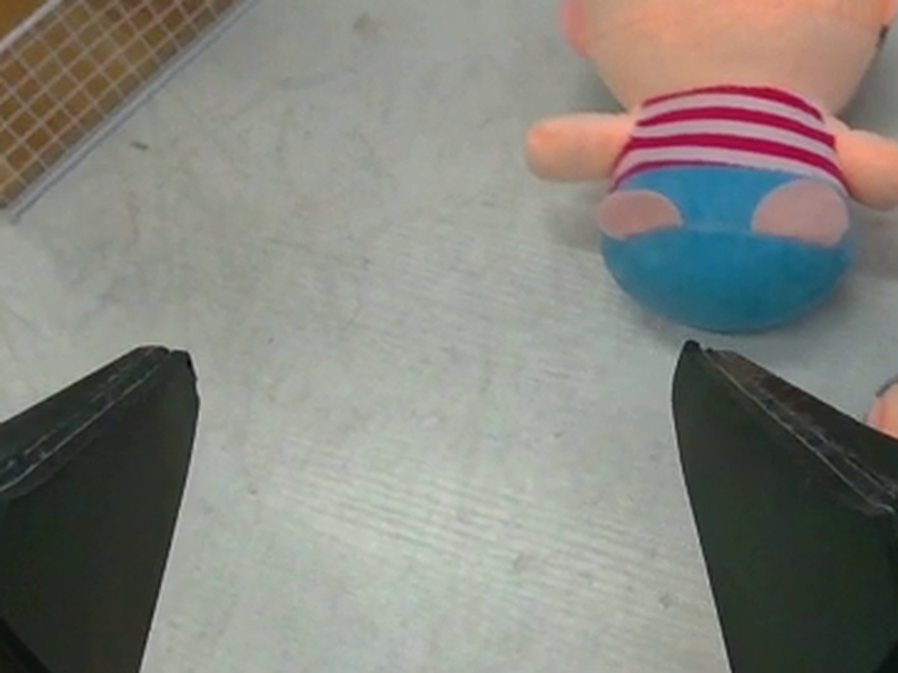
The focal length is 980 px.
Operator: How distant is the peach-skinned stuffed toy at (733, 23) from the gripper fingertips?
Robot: 238 millimeters.
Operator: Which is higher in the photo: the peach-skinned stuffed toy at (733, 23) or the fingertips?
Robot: The peach-skinned stuffed toy at (733, 23).
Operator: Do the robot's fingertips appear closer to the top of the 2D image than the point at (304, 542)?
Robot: Yes.
